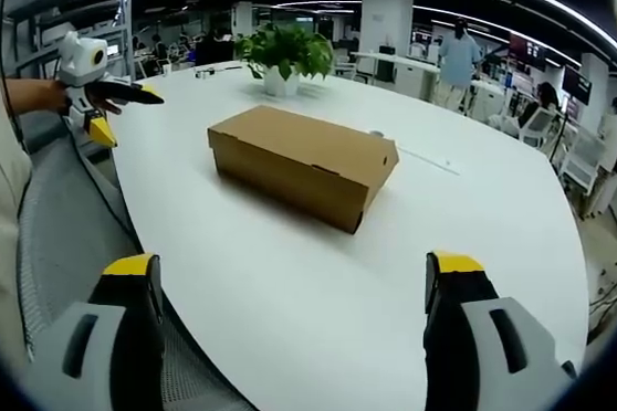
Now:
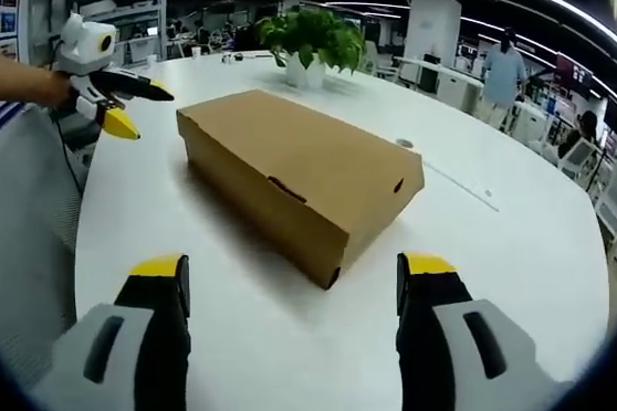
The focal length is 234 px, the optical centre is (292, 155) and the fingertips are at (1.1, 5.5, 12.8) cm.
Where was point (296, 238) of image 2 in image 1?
[327, 201]
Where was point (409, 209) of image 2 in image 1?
[391, 178]
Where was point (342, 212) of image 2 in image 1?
[360, 177]
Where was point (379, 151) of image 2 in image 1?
[365, 141]
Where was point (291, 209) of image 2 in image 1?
[327, 182]
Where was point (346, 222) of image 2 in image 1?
[364, 181]
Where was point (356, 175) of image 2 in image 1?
[360, 158]
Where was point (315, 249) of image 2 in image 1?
[342, 204]
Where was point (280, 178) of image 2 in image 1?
[319, 164]
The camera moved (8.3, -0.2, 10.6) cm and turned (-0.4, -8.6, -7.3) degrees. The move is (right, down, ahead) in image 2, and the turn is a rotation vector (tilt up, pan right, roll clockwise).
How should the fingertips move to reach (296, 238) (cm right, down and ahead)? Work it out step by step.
In image 1: (327, 201)
Lens distortion: small
Without the rotation = (327, 201) rotated by (0.4, 8.6, 7.3) degrees = (358, 207)
Shift in x = 358 − 296 = 62 px
Pixels from centre = 358 − 292 = 66 px
Depth = (focal length × move right − pixels from centre × move ahead) ÷ shift = (234 × 8.3 − 66 × 10.6) ÷ 62 = (1942.2 − 699.6) ÷ 62 = 1242.6 ÷ 62 = 20.0 cm
Right of the camera ≈ 0.4 cm
Down from the camera ≈ 7.5 cm
Offset = (right, down, depth) − fingertips = (0.4, 7.5, 20.0) − (1.1, 5.5, 12.8) = (-0.7, 2.0, 7.2) cm
Between the fingers? no
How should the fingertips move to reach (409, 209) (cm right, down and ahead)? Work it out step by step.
In image 1: (391, 178)
Lens distortion: too large to triangulate
Depth ≈ 28.8 cm
Right of the camera ≈ 16.3 cm
Down from the camera ≈ 7.5 cm
Offset = (right, down, depth) − fingertips = (16.3, 7.5, 28.8) − (1.1, 5.5, 12.8) = (15.2, 2.0, 16.0) cm
Between the fingers? no
